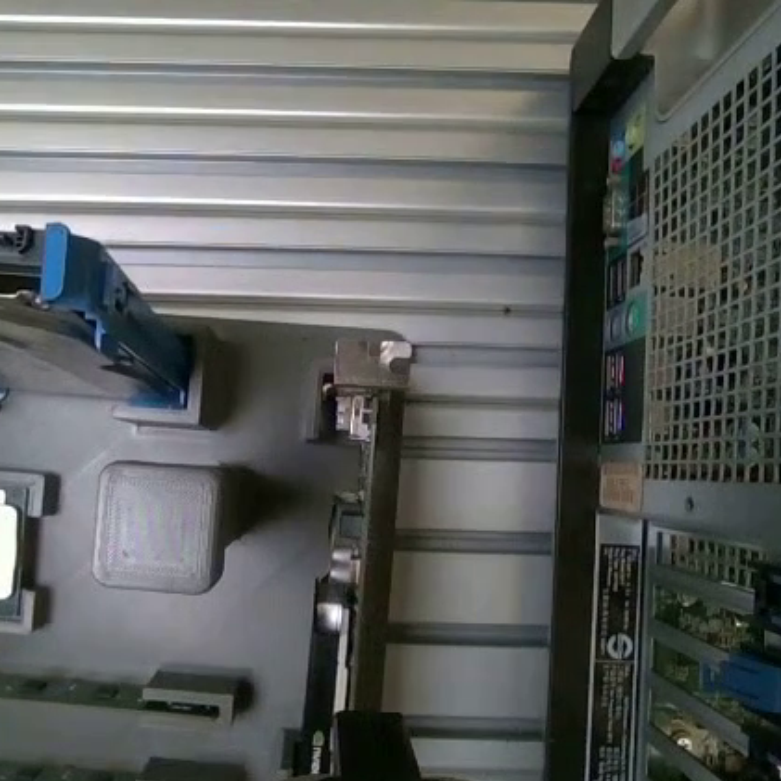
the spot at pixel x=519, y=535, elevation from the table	0 centimeters
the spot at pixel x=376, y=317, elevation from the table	0 centimeters
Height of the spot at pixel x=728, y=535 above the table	10 centimeters
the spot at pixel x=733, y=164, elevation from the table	10 centimeters
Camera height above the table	31 centimeters
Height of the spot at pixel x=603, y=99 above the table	3 centimeters
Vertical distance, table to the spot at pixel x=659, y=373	6 centimeters
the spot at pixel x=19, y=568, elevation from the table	2 centimeters
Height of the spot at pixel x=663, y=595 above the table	3 centimeters
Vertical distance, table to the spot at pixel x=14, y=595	2 centimeters
